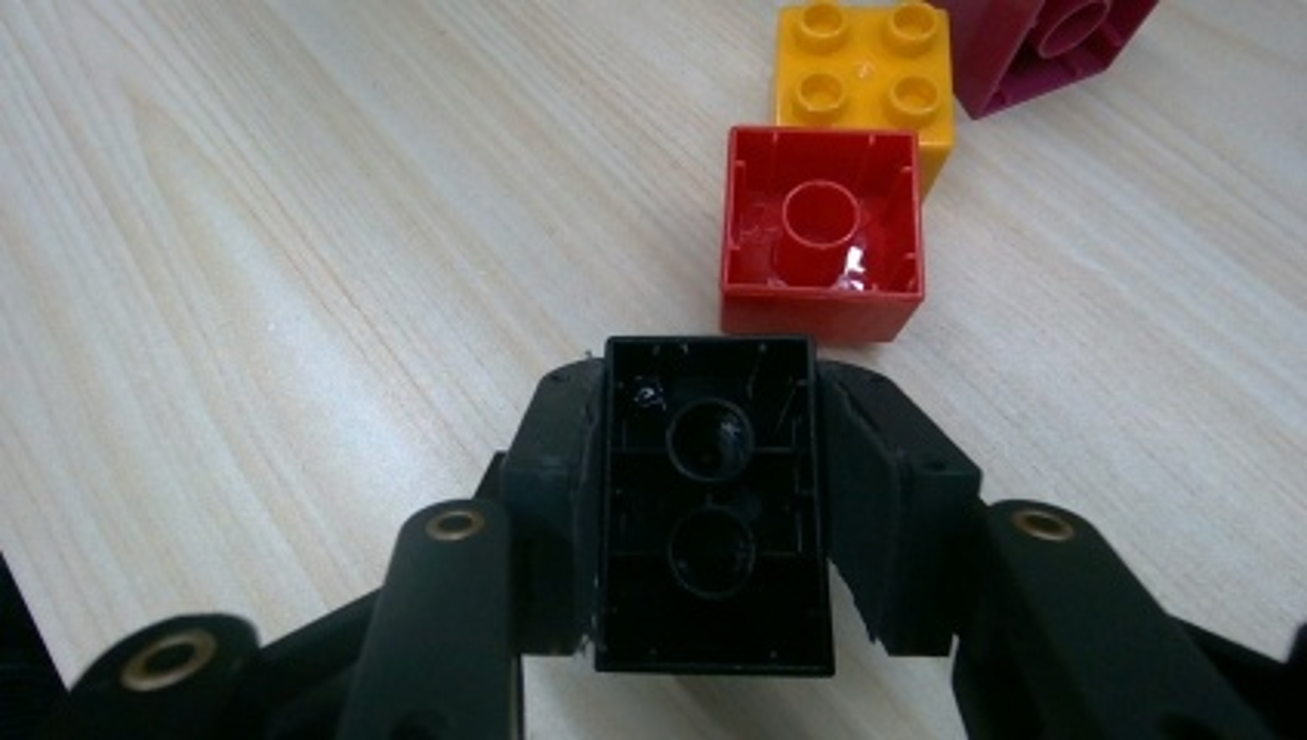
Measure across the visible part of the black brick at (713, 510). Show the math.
Actual span ≈ 4.1 cm
Endpoints: (713, 340), (713, 673)
Span in pixels = 673 - 340 = 333 px
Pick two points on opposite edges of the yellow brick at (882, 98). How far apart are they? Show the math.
Actual span ≈ 3.2 cm
Endpoints: (775, 98), (954, 98)
Span in pixels = 954 - 775 = 179 px
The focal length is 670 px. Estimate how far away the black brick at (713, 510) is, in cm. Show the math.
Distance from the camera = focal length × actual span / span in pixels = 670 × 4.1 / 333 = 8.2 cm
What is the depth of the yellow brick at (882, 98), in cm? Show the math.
Distance from the camera = focal length × actual span / span in pixels = 670 × 3.2 / 179 = 12.0 cm
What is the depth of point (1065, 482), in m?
0.114
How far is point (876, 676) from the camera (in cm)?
10.7
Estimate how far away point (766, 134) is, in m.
0.114
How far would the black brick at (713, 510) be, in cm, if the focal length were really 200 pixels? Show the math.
Distance from the camera = focal length × actual span / span in pixels = 200 × 4.1 / 333 = 2.5 cm
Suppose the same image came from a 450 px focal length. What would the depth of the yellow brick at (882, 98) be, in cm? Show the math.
Distance from the camera = focal length × actual span / span in pixels = 450 × 3.2 / 179 = 8.0 cm
